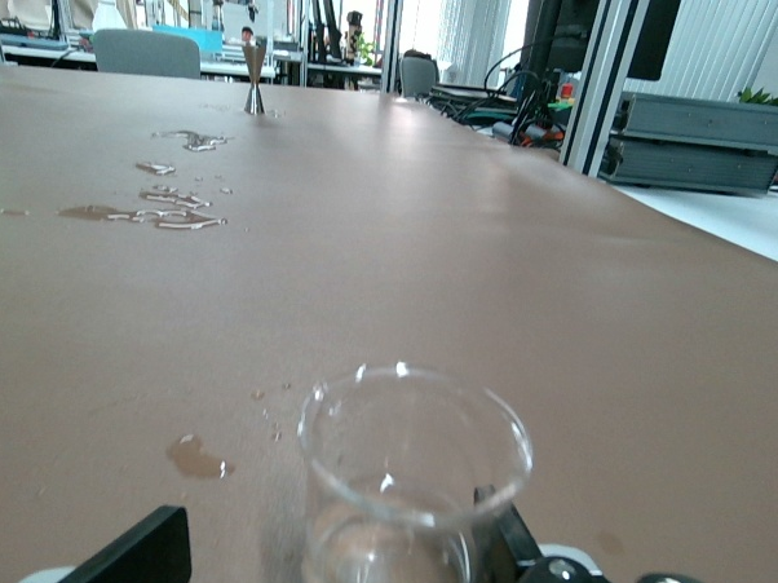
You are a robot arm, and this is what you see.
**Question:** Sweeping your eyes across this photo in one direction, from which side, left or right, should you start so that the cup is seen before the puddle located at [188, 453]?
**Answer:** right

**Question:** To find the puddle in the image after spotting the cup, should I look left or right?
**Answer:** left

